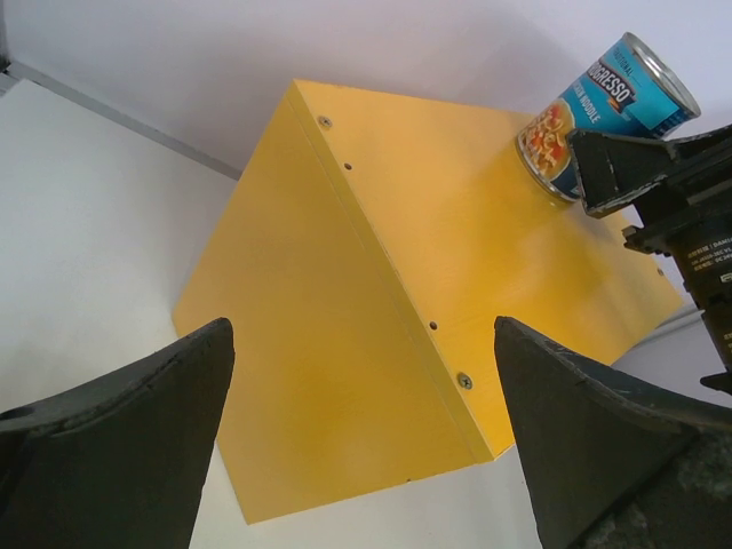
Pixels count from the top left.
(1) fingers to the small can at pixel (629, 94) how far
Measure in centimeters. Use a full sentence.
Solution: The gap from the gripper tips to the small can at pixel (629, 94) is around 30.3cm.
